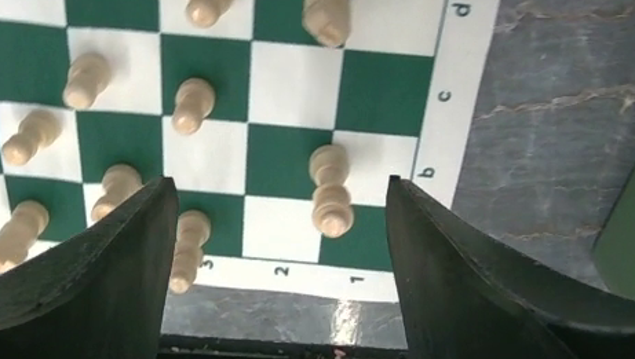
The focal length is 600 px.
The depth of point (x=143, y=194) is 0.13 meters.
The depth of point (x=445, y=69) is 0.24 meters.
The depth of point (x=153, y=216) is 0.12 meters.
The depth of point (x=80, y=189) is 0.27 meters.
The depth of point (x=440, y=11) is 0.23 meters.
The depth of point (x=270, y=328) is 0.32 meters.
